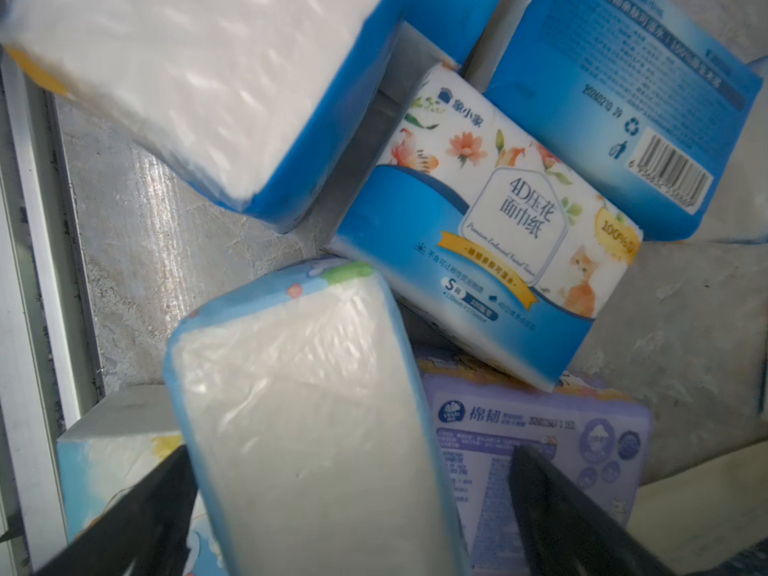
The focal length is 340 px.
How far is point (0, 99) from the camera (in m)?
0.183
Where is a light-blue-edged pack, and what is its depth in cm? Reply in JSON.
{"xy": [318, 429], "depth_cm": 7.5}
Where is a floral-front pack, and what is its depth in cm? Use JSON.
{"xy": [486, 216], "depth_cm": 15.1}
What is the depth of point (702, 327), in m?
0.264
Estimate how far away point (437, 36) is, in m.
0.151
